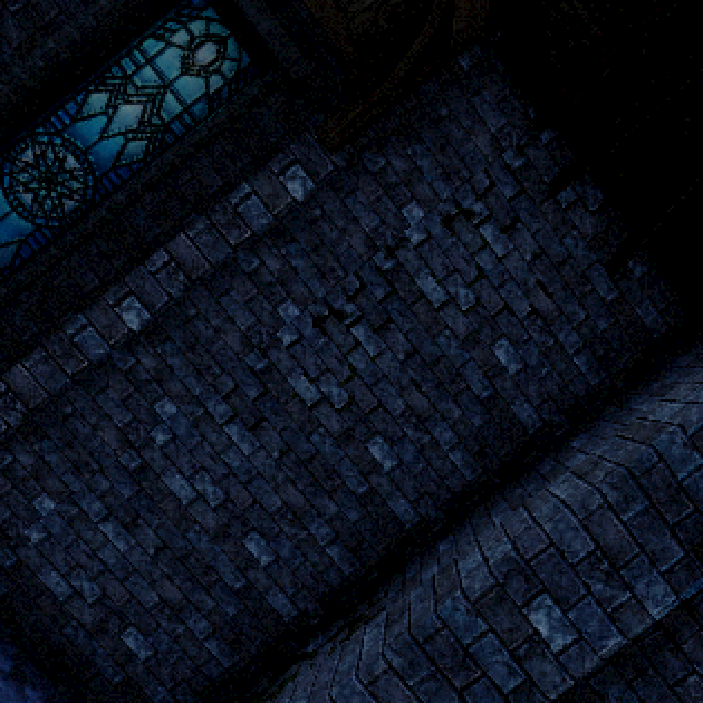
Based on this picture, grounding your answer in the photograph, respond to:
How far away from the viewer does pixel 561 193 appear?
22.8ft

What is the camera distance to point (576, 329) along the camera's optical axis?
6885mm

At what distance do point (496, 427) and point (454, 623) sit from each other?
3443 mm

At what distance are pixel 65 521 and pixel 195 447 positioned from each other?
1.44m

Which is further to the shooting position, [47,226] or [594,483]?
[47,226]

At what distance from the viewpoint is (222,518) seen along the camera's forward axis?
7.15 meters

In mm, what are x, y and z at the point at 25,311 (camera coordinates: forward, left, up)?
(7603, 3017, 292)

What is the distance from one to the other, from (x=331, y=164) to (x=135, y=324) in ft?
7.71

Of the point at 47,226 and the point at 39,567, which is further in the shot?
the point at 47,226

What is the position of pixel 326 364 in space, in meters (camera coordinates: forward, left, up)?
(7.11, 0.20, -0.17)

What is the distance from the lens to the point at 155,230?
7.51 meters

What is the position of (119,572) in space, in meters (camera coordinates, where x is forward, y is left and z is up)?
(7.23, 2.24, -2.21)

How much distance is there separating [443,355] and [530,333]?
88cm

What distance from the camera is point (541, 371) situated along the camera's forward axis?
6906mm

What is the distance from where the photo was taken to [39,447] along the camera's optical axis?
24.1 ft

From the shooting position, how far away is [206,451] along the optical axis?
7.19m

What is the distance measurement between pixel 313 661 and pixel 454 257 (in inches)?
155

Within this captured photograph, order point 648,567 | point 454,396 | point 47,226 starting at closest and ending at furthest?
point 648,567 → point 454,396 → point 47,226

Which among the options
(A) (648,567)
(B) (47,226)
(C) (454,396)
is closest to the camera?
(A) (648,567)

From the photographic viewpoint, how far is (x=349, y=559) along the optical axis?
276 inches

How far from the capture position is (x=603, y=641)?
359 centimetres

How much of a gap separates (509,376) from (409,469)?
1357 millimetres

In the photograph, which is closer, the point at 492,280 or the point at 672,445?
the point at 672,445
